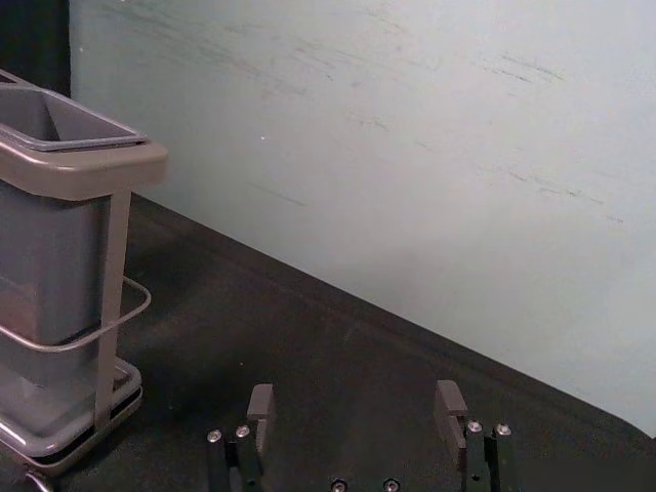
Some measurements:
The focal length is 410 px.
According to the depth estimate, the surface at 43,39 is 717 millimeters from the camera.
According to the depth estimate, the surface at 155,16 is 701 millimeters from the camera.
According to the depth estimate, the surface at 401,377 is 343 millimeters from the camera.
